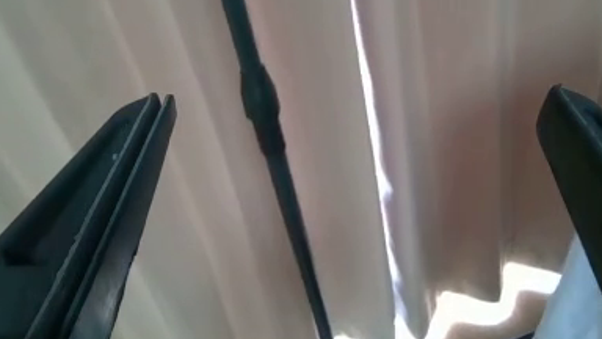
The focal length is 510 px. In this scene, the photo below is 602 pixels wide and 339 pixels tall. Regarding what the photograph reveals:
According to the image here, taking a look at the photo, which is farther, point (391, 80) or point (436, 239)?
point (436, 239)

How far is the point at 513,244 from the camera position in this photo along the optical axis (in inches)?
38.79

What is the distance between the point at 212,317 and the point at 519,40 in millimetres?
646

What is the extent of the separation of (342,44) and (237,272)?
0.406m

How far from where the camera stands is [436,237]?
2.963 feet

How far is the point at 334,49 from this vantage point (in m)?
0.611

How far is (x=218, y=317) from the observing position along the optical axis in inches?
34.49

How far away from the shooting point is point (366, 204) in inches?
30.66

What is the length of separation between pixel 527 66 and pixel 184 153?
19.62 inches

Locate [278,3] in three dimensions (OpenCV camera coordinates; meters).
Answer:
(-0.026, -0.190, 0.573)

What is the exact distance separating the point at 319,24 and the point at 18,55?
32.1cm

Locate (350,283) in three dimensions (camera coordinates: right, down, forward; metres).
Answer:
(0.087, 0.197, 0.908)

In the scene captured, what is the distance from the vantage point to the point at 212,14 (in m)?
0.576

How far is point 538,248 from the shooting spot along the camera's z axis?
1.014m

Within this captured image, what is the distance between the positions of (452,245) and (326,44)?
506 mm

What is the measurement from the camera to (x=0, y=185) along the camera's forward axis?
59.4 cm

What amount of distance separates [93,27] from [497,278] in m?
0.859

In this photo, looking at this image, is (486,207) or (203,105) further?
(486,207)

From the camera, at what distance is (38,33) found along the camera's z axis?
51.4 centimetres

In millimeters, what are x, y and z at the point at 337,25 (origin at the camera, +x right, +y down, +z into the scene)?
(43, -170, 589)
